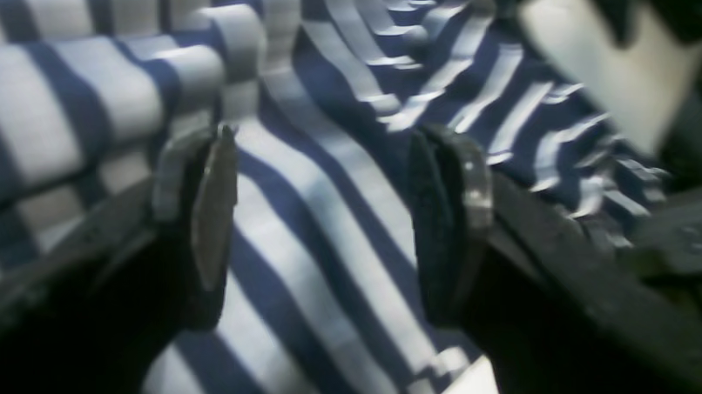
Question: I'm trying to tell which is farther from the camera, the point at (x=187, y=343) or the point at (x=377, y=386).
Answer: point at (x=377, y=386)

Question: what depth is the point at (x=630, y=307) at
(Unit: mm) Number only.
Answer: 62

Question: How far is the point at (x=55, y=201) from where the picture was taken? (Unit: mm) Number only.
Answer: 136

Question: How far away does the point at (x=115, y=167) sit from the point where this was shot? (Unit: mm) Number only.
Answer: 149

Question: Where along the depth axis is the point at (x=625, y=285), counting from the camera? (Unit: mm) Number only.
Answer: 66

